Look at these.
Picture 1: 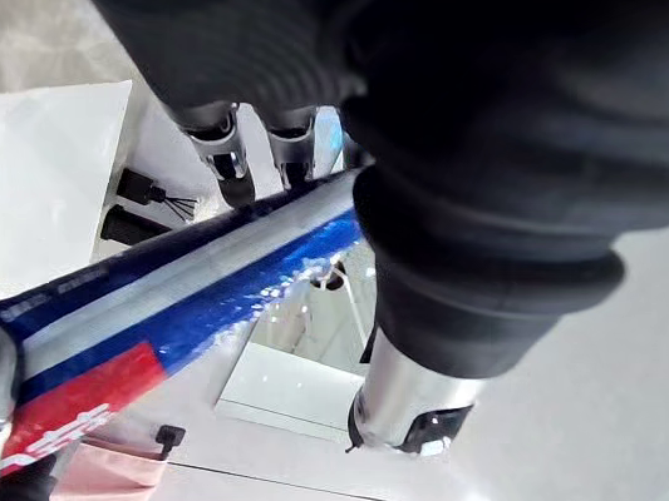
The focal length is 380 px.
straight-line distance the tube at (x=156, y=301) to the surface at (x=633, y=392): 1241 millimetres
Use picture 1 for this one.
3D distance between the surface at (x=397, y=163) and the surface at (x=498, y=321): 44 millimetres
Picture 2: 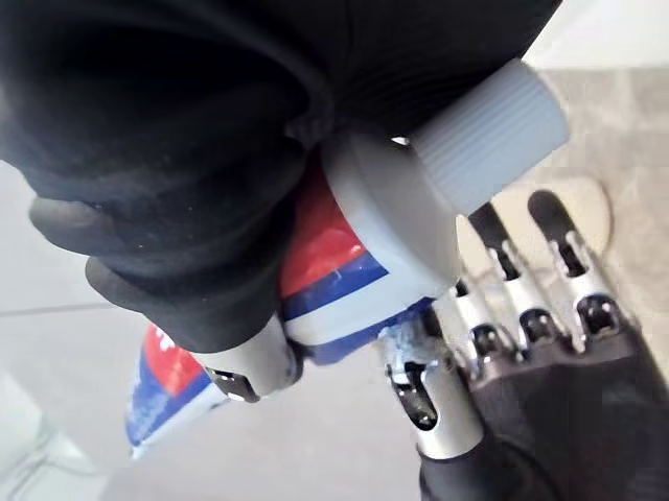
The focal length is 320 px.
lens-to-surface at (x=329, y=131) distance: 74 millimetres
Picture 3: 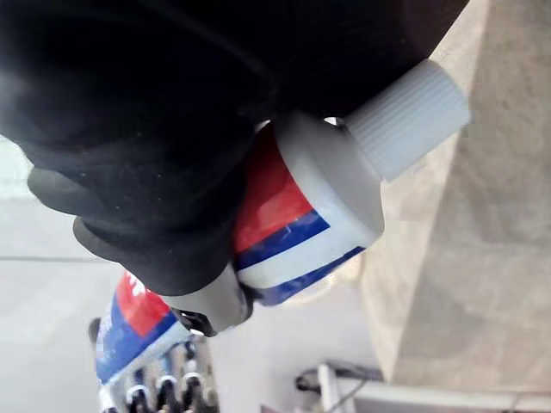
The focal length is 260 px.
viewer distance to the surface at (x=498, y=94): 116 millimetres
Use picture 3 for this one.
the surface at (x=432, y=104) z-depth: 70 millimetres
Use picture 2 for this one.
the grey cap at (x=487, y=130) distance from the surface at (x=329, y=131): 37 millimetres
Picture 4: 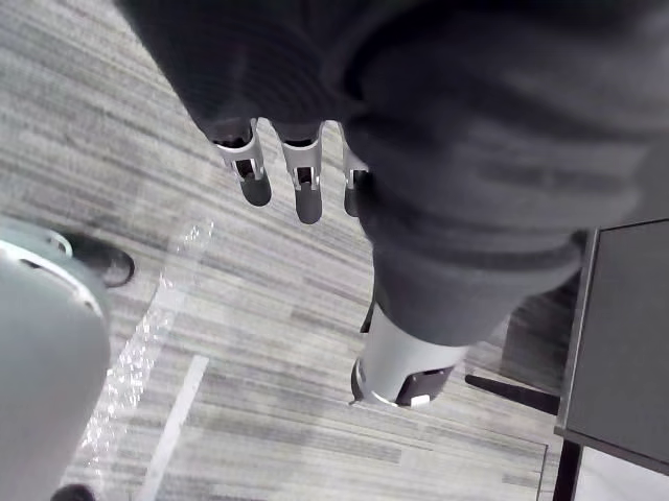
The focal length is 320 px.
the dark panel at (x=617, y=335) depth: 483 millimetres
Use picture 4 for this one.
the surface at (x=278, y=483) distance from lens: 538 millimetres
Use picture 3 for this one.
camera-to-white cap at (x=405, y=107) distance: 71 millimetres
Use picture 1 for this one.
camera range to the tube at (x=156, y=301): 116 millimetres
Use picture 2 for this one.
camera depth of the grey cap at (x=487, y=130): 74 millimetres
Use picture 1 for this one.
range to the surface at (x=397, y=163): 62 millimetres
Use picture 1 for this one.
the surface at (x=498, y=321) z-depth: 82 millimetres
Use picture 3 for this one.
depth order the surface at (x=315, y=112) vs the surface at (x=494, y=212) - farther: The surface at (x=494, y=212)
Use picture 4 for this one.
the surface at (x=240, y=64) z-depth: 56 millimetres
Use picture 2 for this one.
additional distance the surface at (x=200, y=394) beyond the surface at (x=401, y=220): 30 millimetres
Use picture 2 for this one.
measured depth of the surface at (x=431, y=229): 75 millimetres
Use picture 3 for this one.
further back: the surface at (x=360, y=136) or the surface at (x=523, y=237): The surface at (x=523, y=237)
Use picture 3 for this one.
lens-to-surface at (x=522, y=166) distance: 130 millimetres
